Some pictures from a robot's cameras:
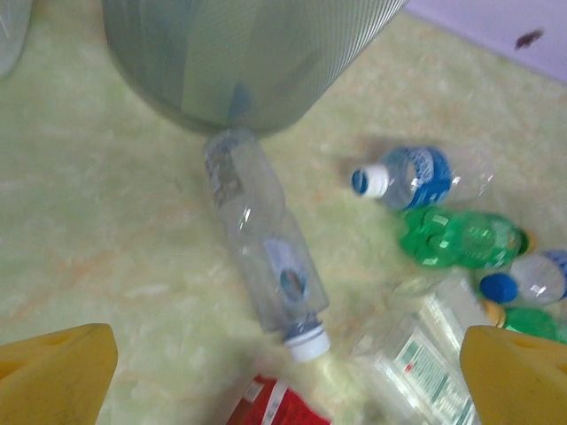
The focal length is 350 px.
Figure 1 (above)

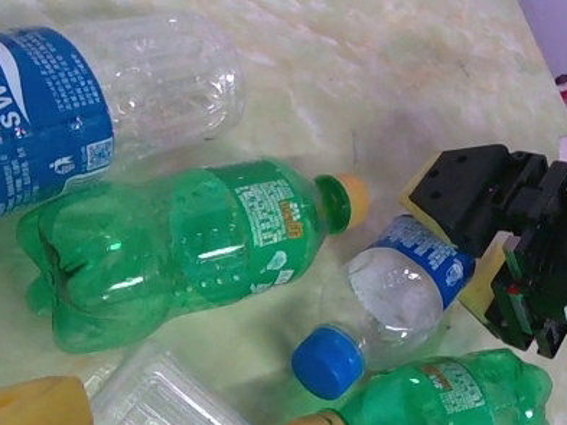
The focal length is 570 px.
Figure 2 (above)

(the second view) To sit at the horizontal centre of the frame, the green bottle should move right.
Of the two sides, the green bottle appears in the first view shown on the right.
